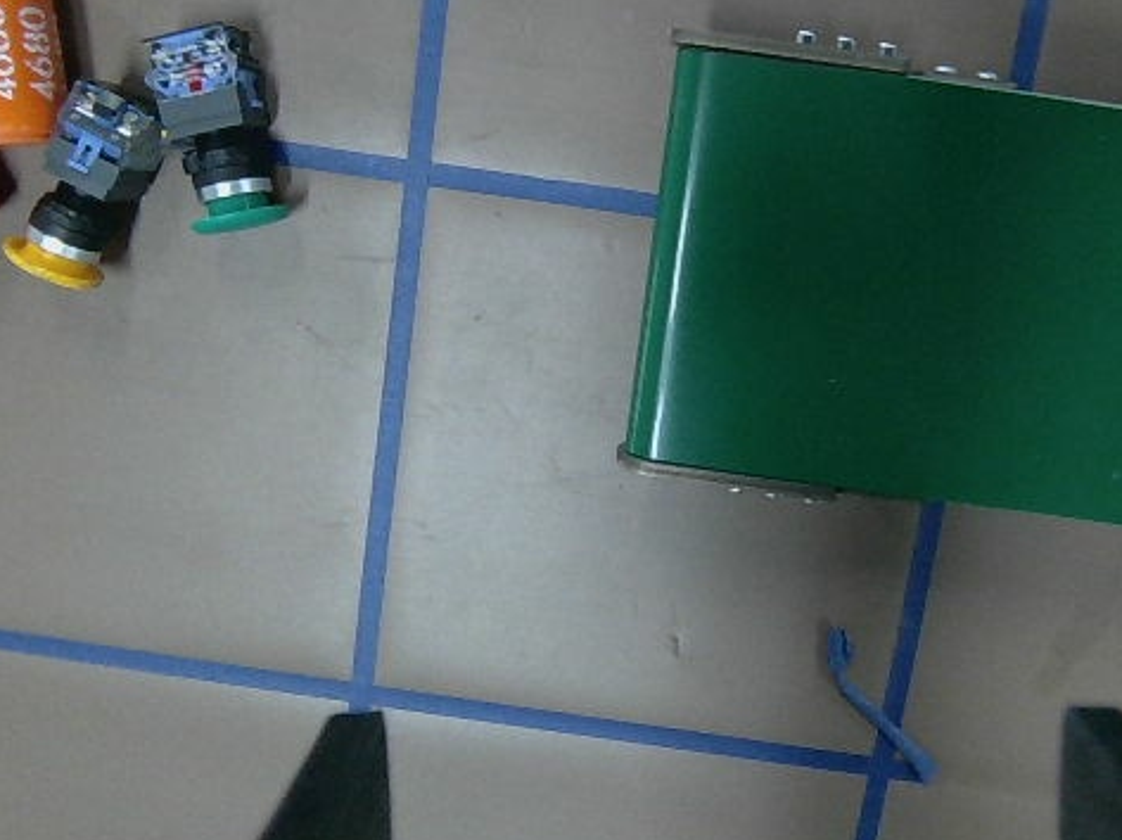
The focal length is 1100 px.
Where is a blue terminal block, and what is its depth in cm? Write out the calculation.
Position in the image: (207, 84)
Opposite edges: (192, 26), (243, 229)
Span in pixels = √((243 − 192)² + (229 − 26)²) = 209 px
Actual span ≈ 8.0 cm
Distance from the camera = focal length × actual span ÷ span in pixels = 1100 × 8.0 ÷ 209 = 42.1 cm
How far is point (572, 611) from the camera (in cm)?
49.3
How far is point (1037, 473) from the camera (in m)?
0.400
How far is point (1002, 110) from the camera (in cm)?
37.7
